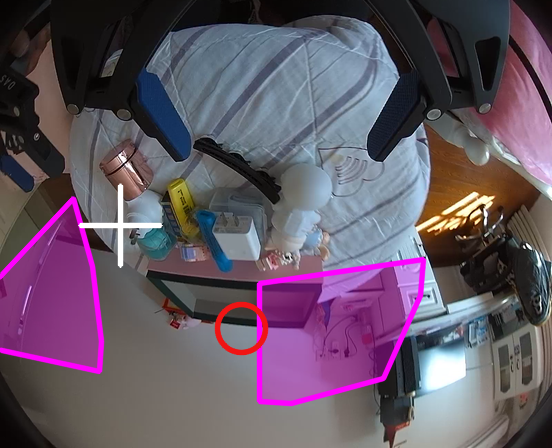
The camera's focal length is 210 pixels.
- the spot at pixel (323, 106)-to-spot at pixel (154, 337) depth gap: 106.5 centimeters
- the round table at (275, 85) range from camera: 14.3 centimeters
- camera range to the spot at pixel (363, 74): 12.9 centimeters
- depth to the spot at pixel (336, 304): 122.5 centimeters
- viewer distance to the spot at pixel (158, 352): 115.4 centimeters
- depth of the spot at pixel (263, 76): 13.7 centimeters
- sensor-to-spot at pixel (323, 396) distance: 101.3 centimeters
